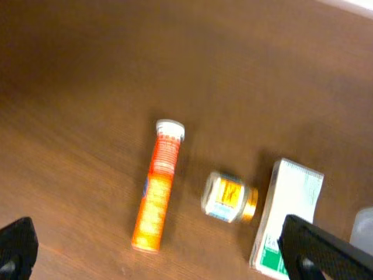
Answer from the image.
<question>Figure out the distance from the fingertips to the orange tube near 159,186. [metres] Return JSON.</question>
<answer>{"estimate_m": 0.174}</answer>
